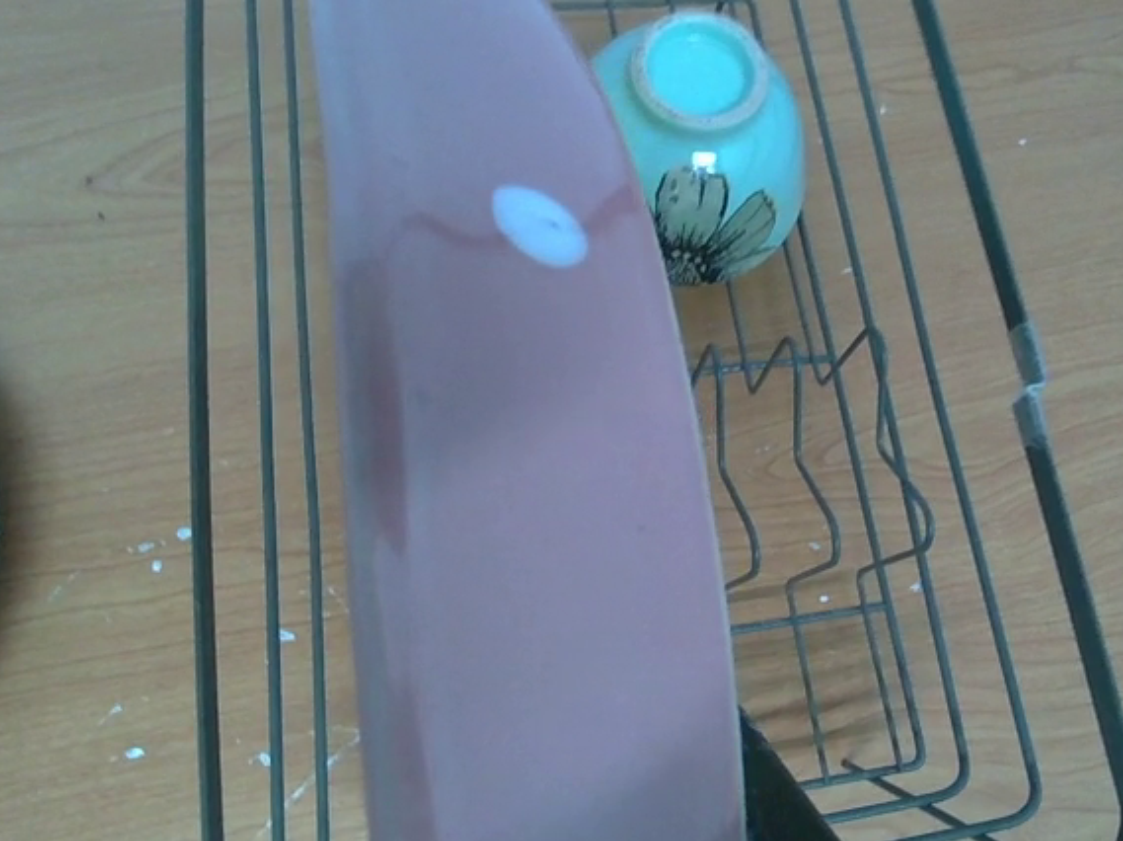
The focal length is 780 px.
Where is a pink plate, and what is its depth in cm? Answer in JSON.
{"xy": [545, 642], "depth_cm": 5.9}
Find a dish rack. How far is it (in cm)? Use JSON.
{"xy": [877, 662], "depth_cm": 32.9}
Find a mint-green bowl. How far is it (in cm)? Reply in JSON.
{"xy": [703, 103], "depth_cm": 29.4}
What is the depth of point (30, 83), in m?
0.35
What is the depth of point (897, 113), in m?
0.40
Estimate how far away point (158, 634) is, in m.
0.30
